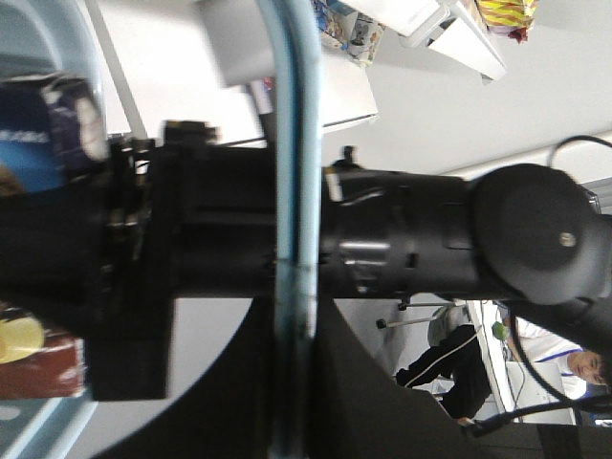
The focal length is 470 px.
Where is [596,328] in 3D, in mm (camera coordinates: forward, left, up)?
(217, -138, -55)

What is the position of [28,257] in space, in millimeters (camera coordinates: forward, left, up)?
(155, 87, -16)

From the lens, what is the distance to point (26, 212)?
155 millimetres

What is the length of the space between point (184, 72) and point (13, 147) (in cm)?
44.7

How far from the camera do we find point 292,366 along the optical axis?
96mm

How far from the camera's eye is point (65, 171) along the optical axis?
0.521ft

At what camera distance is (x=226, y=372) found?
81mm

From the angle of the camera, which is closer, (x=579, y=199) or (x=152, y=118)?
(x=579, y=199)

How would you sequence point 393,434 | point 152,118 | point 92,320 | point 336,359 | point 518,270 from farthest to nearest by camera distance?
1. point 152,118
2. point 518,270
3. point 92,320
4. point 336,359
5. point 393,434

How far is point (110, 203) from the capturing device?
0.535 ft

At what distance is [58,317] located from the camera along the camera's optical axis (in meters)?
0.162

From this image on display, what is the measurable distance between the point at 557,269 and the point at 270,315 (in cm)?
15.1

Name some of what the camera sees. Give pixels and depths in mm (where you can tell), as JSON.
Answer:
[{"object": "person", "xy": [450, 368]}, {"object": "blue handle bar", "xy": [292, 191], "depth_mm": 100}]

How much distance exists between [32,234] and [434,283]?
151 millimetres

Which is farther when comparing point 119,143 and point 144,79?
point 144,79

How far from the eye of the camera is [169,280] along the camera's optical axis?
0.163 metres

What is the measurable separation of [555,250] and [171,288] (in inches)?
6.19

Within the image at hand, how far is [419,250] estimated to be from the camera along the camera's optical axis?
0.192m
